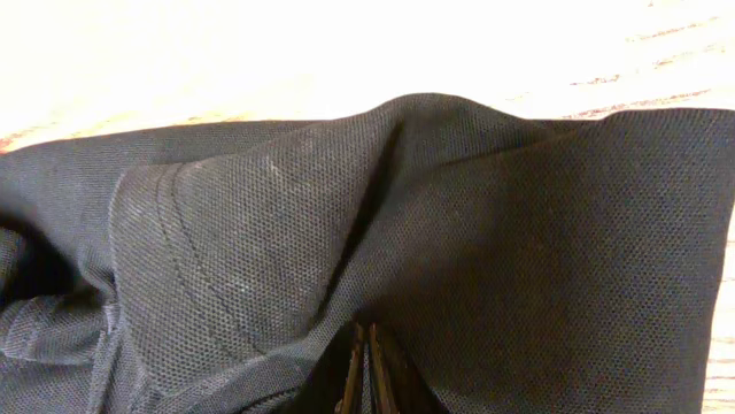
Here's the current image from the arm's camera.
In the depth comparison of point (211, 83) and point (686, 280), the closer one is point (686, 280).
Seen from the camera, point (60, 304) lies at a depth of 0.128m.
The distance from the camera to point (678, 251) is 0.084m.
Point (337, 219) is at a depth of 0.093m.
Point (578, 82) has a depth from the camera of 0.104m.
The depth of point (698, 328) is 0.085m.
